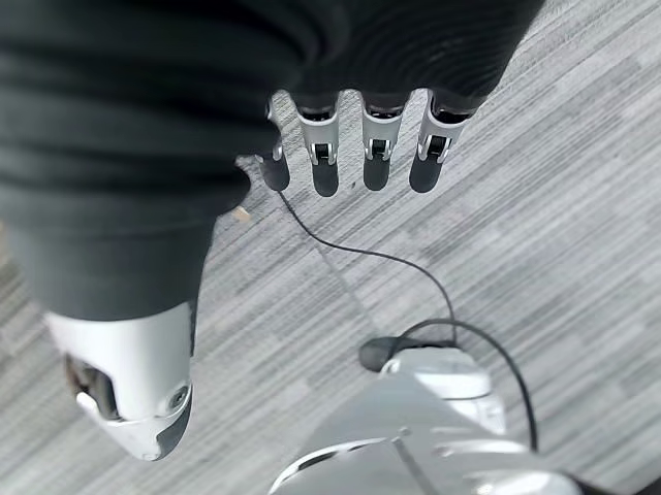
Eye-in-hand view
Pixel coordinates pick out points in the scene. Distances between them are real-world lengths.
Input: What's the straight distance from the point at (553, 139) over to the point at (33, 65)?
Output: roughly 74.3 centimetres
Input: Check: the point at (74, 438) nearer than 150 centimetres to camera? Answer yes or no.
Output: yes
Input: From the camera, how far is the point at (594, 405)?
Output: 54.9 centimetres.
